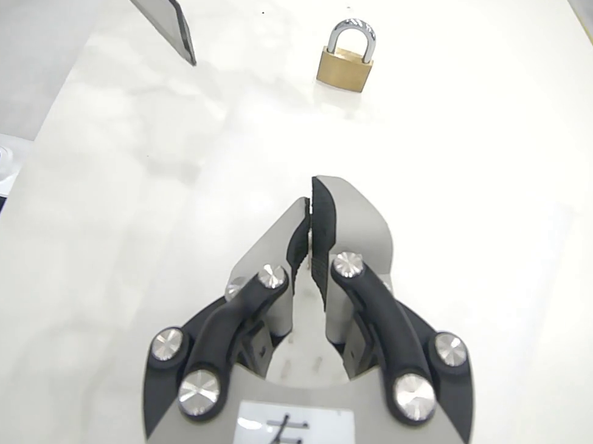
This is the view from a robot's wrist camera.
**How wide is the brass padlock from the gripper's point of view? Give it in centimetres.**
4.0

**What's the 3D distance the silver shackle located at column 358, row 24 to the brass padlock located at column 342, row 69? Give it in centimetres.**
4.1

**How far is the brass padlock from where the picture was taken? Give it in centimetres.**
25.1

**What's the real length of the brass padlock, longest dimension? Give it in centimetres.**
5.9

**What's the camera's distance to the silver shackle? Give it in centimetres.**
21.6

